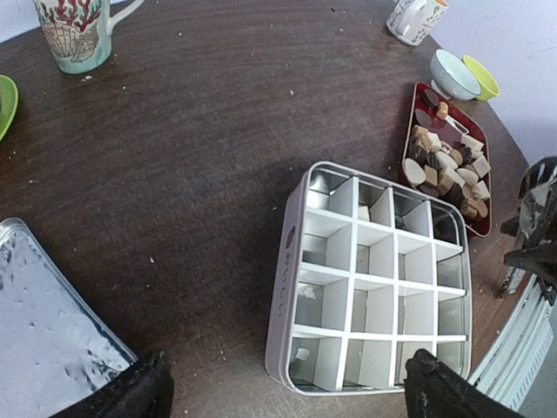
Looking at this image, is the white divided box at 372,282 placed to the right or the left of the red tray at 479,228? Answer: left
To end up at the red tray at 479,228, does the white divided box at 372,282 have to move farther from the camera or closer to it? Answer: farther
